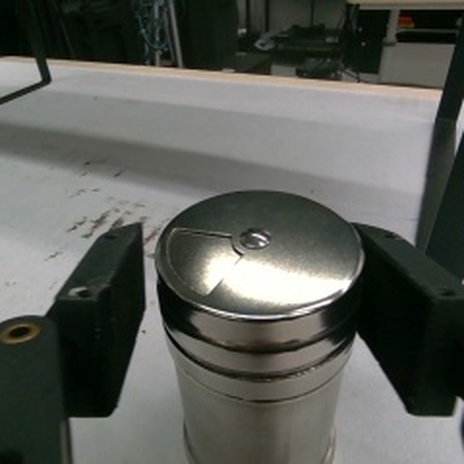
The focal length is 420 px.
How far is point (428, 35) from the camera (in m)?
1.526
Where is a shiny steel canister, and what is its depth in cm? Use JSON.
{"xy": [260, 254], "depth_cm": 7.6}
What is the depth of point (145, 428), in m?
0.137
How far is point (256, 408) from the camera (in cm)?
7.6
